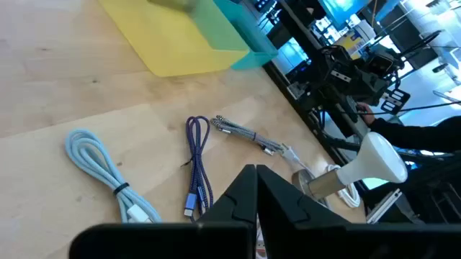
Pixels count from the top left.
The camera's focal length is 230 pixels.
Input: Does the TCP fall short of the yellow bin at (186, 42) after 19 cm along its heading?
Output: Yes
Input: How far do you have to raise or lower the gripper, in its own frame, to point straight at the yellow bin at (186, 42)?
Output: Up by 6.5 cm
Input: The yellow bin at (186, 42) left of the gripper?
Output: Yes
